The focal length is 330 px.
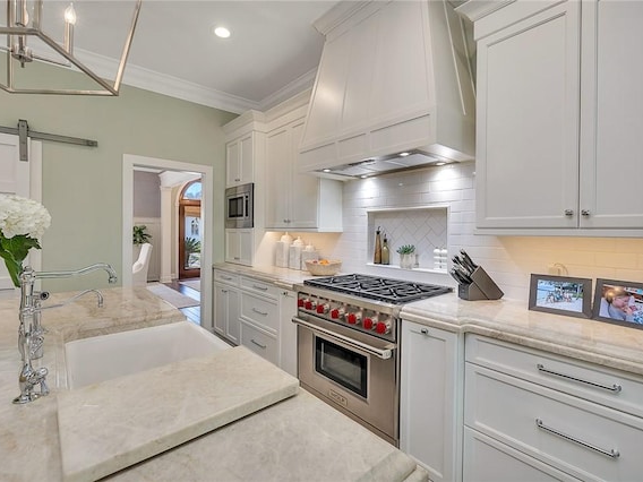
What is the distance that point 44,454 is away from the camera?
639 millimetres

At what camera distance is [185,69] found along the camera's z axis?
3.27m

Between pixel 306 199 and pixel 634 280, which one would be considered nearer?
pixel 634 280

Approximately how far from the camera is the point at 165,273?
8073 millimetres

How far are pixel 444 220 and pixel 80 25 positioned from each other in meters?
3.23

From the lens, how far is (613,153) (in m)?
1.41

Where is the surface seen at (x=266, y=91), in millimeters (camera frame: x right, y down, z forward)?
(-629, -1711, 3742)

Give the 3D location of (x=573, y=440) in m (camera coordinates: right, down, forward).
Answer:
(0.99, 0.79, 1.31)

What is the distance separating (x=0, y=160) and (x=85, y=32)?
126 centimetres

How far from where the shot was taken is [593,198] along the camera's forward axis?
4.78 ft

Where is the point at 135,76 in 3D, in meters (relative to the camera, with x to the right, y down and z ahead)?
(-1.87, -1.65, 3.27)

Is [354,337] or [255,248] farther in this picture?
[255,248]

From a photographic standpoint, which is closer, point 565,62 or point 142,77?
point 565,62

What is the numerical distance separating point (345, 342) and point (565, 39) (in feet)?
6.23

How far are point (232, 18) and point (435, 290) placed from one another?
2.49 metres

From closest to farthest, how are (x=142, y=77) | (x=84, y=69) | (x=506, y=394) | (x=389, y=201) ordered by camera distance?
(x=84, y=69), (x=506, y=394), (x=389, y=201), (x=142, y=77)

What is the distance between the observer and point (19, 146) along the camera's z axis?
2719 millimetres

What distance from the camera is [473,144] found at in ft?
6.75

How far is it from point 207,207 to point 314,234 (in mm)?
1384

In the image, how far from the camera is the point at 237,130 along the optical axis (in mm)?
3743

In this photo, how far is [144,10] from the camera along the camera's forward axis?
2403 millimetres

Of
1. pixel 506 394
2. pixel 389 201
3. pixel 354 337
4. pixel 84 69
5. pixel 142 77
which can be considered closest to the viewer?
pixel 84 69

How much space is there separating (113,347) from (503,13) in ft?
8.42
